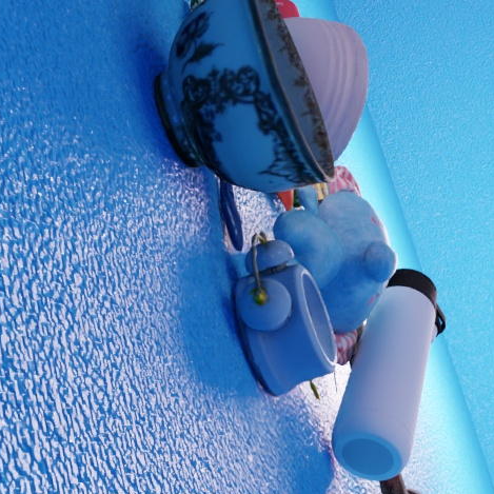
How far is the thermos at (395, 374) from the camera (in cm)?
90.0
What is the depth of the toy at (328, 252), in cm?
85.0
